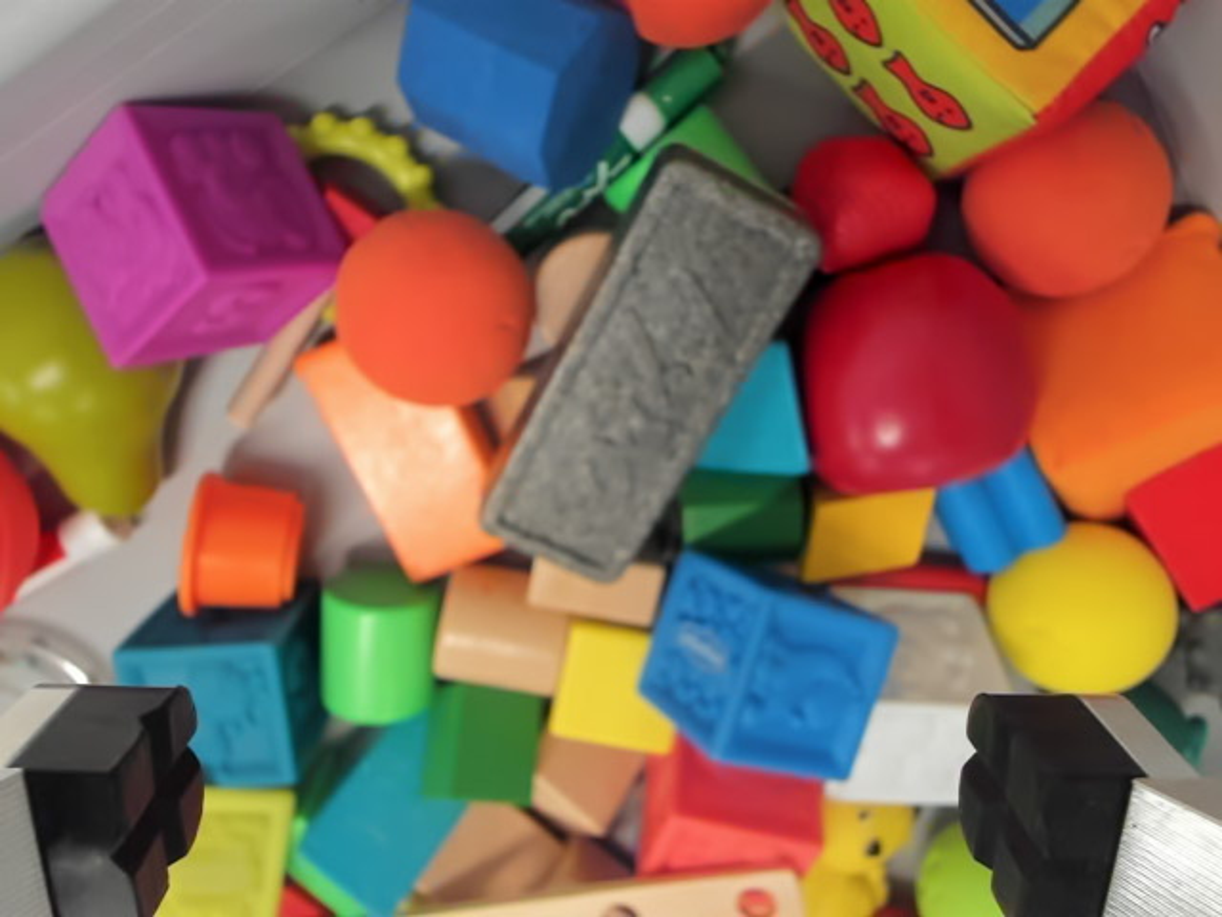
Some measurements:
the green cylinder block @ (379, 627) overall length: 5.5 cm
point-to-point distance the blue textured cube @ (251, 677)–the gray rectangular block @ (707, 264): 20.0 cm
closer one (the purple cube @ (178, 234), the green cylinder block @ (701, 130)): the purple cube
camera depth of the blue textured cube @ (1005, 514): 34.2 cm
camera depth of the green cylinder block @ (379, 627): 33.5 cm
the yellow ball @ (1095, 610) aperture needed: 5.9 cm
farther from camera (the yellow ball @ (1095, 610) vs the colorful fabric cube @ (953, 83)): the yellow ball
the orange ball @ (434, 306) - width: 5.5 cm
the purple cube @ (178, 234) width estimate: 7.3 cm
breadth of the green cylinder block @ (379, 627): 3.7 cm
